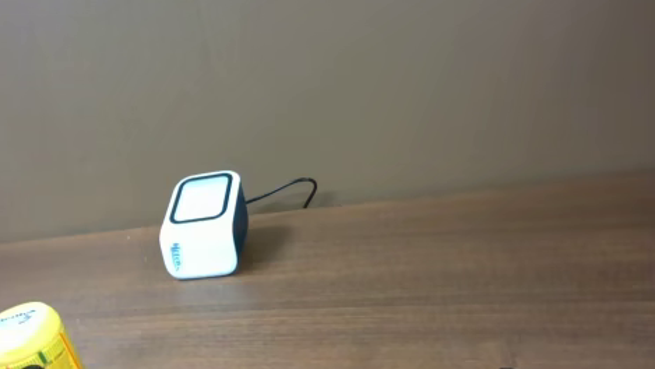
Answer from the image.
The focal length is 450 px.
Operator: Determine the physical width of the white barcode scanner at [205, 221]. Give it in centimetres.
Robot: 10.4
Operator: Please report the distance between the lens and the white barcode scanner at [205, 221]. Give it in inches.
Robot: 20.5
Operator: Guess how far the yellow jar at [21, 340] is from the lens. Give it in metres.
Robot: 0.329
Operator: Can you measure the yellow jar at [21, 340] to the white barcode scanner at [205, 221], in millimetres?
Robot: 236
